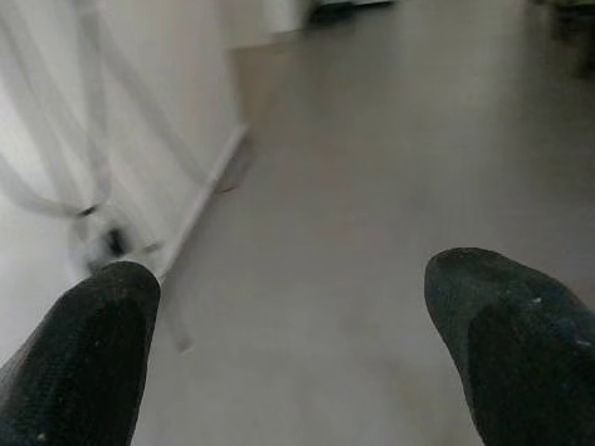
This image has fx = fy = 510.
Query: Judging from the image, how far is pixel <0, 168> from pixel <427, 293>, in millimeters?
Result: 784 mm
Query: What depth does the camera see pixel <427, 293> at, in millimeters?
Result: 113 mm
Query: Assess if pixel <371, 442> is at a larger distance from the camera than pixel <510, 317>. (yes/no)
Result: yes
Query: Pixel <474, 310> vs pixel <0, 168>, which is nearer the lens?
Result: pixel <474, 310>
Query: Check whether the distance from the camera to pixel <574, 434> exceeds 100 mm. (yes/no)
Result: no
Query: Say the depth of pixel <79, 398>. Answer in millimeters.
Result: 63 mm
